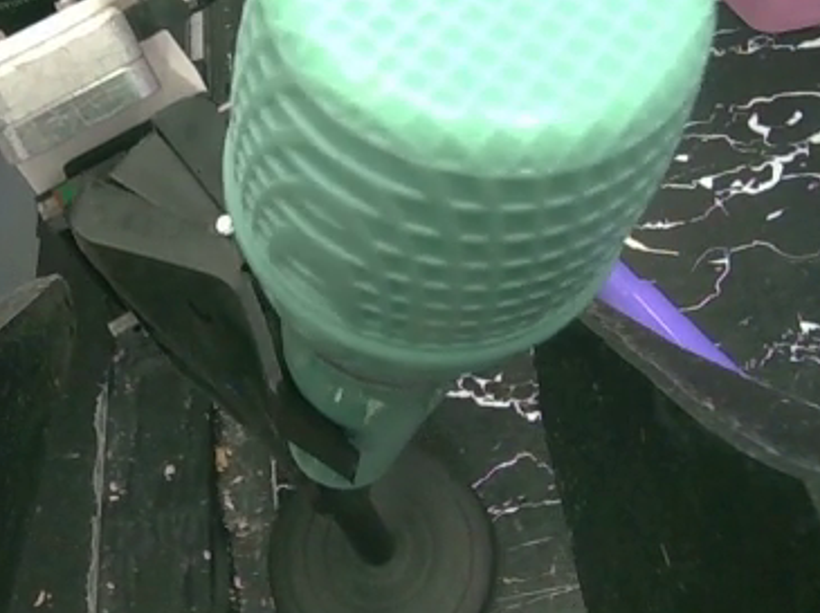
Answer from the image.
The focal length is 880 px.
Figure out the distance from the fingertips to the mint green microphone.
0.085 metres

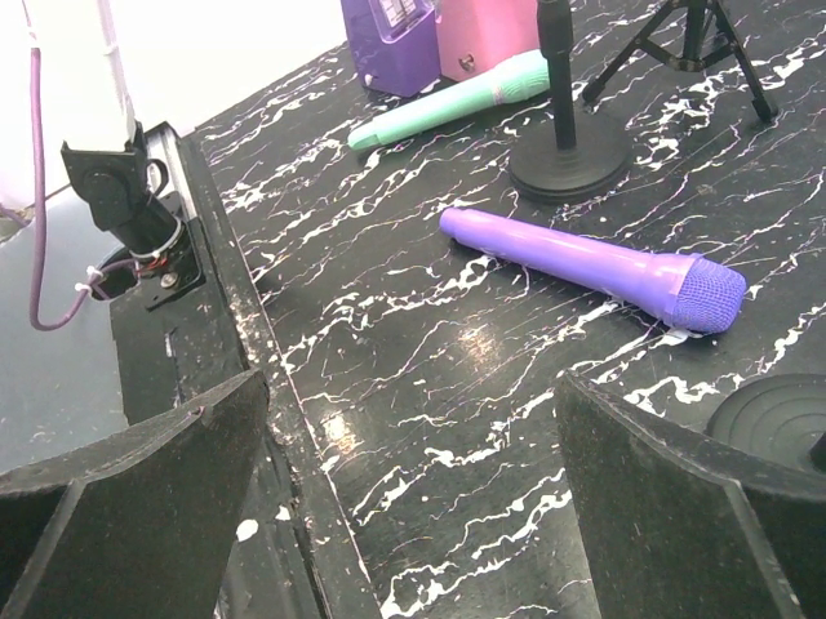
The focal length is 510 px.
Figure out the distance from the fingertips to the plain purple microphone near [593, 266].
0.245 metres

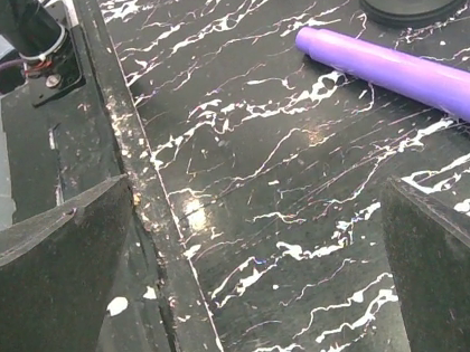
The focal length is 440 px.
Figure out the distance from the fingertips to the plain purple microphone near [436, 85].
0.242 metres

